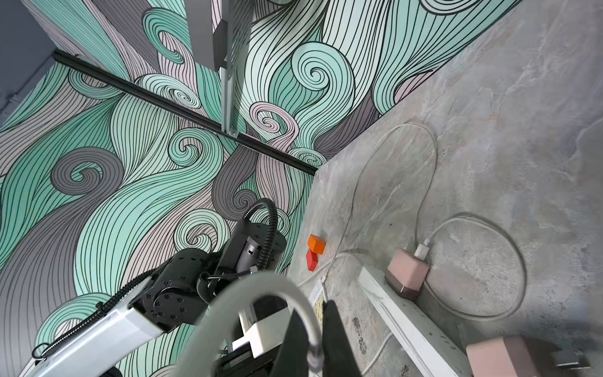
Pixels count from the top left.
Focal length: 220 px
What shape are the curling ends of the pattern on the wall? Spirals
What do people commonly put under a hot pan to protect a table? A trivet
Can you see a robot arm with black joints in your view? Yes, there is one.
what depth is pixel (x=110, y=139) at 80.0 centimeters
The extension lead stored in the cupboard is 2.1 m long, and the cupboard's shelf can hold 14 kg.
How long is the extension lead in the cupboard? 2.1 m
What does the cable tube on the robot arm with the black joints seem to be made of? It seems to be made of ridged black plastic.
